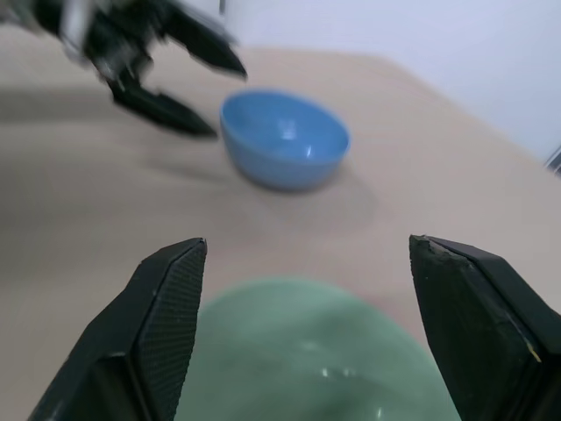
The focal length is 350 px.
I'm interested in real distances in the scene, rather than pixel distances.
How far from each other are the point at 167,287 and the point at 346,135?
314 mm

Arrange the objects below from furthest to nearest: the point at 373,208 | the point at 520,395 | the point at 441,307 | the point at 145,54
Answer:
the point at 373,208 > the point at 145,54 > the point at 441,307 > the point at 520,395

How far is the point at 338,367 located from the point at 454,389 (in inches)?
5.18

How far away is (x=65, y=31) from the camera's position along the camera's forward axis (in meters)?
0.219

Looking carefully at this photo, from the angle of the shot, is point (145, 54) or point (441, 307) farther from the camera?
point (145, 54)

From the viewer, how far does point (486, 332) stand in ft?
0.211

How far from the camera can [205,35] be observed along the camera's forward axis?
0.266 meters

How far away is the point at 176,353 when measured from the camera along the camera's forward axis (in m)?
0.075

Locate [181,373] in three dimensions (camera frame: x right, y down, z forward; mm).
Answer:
(-22, 37, 79)

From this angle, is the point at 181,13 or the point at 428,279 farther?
the point at 181,13

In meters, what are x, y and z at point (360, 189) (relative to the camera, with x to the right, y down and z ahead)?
(0.089, -0.022, 0.362)

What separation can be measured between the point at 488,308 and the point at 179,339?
0.064m

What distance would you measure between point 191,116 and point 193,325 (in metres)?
0.207

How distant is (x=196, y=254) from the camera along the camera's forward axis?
0.305 feet

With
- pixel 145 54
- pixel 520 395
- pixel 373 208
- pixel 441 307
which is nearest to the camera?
pixel 520 395

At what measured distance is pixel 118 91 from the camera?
24.6 cm

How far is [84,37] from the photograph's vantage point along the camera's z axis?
213 mm

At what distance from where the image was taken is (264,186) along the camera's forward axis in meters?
0.328

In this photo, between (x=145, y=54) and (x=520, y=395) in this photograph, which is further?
(x=145, y=54)

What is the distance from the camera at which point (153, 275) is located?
0.073 meters

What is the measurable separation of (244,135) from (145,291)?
0.985 ft

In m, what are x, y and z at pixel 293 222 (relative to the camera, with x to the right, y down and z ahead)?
(0.015, 0.011, 0.303)
